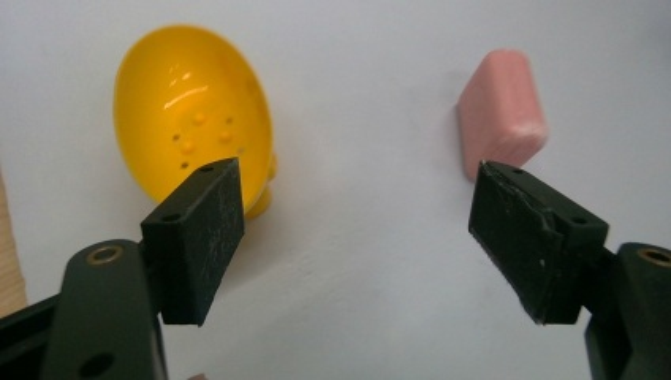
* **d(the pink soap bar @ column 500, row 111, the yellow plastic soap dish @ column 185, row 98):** 18.7cm
